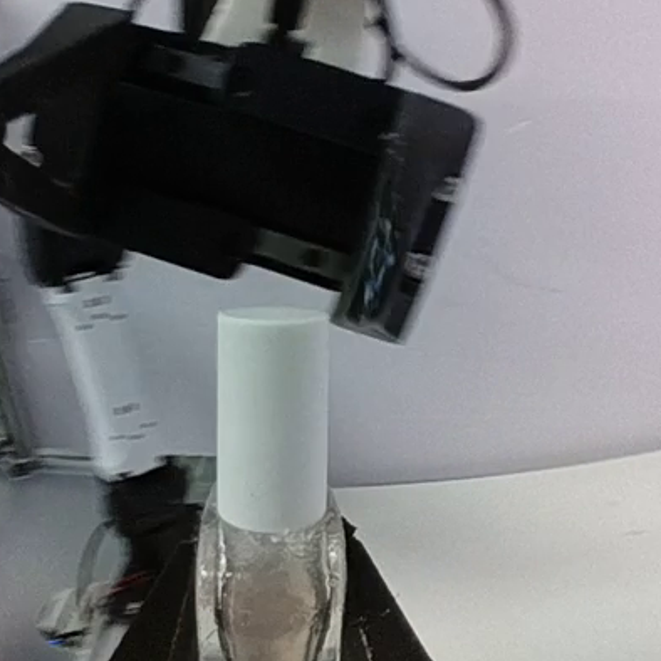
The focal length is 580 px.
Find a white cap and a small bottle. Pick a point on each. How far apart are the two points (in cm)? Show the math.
White cap: pixel (270, 348), depth ≈ 7.3 cm
Small bottle: pixel (270, 541), depth ≈ 7.3 cm
Offset across the image ≈ 2.7 cm
Depth offset = 7.3 - 7.3 = 0.0 cm
Straight-line distance = √(offset across the image² + depth offset²) = √(2.7² + 0.0²) = 2.7 cm
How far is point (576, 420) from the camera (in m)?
0.72
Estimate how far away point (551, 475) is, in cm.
69.0
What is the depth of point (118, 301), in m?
0.53
